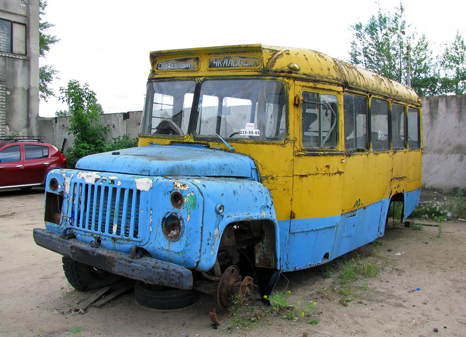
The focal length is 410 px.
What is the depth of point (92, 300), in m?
4.246
